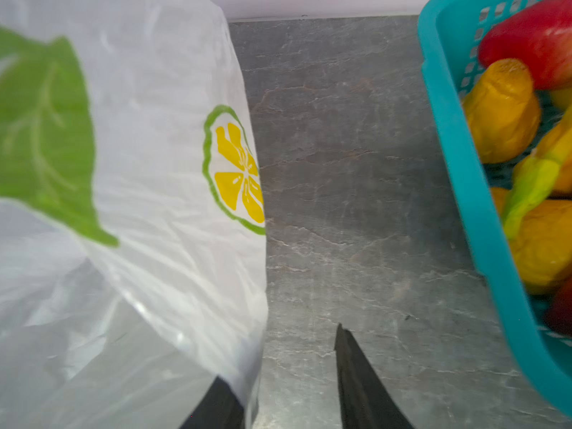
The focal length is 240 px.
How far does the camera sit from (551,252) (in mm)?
146

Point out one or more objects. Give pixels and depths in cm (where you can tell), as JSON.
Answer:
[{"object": "fake fruits", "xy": [551, 148], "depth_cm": 13.0}, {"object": "lemon-printed film", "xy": [98, 222]}]

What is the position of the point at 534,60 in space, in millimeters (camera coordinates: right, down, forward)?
(188, -109, 169)

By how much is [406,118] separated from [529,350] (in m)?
0.232

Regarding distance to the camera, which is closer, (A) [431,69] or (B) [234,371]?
(B) [234,371]

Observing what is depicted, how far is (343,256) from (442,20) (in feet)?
0.687

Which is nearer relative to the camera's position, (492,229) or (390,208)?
(492,229)

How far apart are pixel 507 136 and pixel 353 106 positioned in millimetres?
163

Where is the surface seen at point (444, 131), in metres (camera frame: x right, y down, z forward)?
(0.102, -0.050, 0.149)

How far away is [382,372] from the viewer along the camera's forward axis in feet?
0.694

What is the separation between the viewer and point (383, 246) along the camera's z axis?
0.240m

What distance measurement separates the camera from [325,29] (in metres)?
0.353

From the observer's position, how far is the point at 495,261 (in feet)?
0.395

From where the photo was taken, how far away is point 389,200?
0.251 metres

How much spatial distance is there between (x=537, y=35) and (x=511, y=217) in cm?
13.9

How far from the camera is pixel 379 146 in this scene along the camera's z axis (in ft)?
0.890

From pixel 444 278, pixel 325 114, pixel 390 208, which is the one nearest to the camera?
pixel 444 278

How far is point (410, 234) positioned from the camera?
23.5cm
